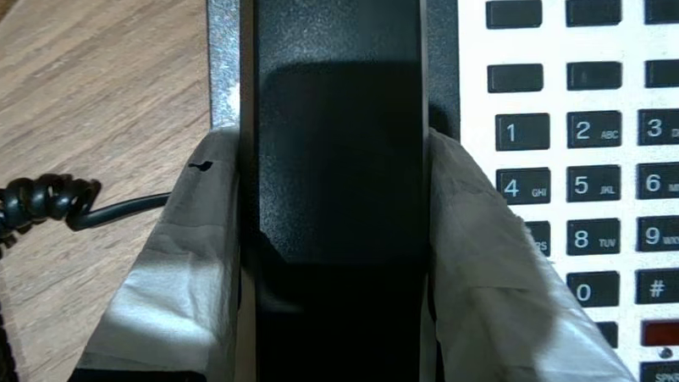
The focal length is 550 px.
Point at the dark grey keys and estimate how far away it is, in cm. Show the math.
Pixel: (593, 184)
Edge pixels: (567, 183), (620, 183)
Span in the image = 620 - 567 = 53 px
True span ≈ 1.5 cm
Distance from the camera = focal length * true span / span in the image = 550 * 1.5 / 53 = 15.6 cm
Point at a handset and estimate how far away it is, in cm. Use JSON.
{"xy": [336, 26], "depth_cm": 9.6}
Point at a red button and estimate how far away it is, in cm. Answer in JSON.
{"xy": [668, 331], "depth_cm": 15.3}
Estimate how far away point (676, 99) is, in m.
0.15
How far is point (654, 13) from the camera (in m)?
0.15
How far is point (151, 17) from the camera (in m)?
0.20
